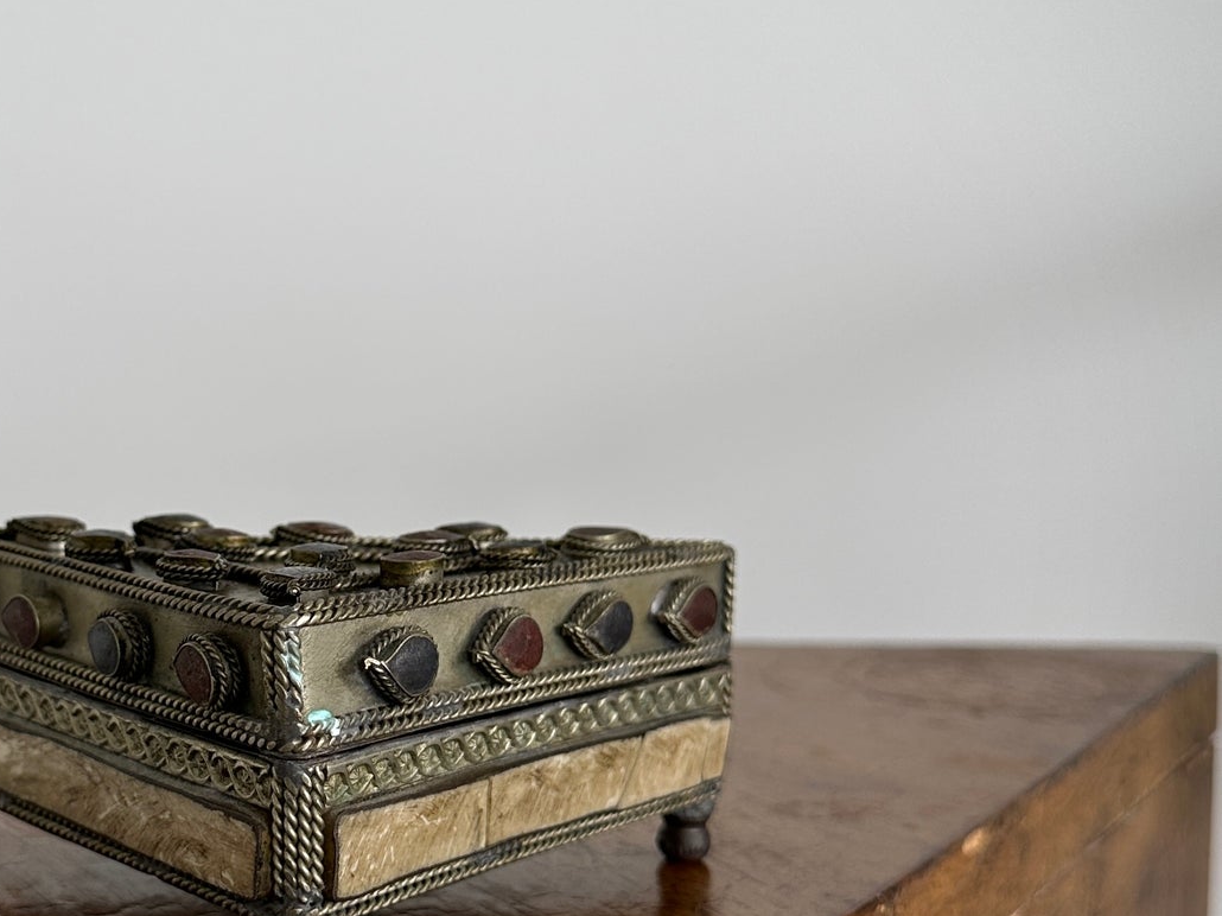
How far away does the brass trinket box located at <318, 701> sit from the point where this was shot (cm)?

42.3 cm

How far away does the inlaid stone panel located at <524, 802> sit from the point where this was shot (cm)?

45.8 cm

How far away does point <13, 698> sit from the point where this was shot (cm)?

47.8 cm

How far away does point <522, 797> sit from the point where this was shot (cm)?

45.7 cm

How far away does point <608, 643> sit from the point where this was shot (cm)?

46.8 cm

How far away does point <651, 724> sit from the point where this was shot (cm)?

48.2 cm

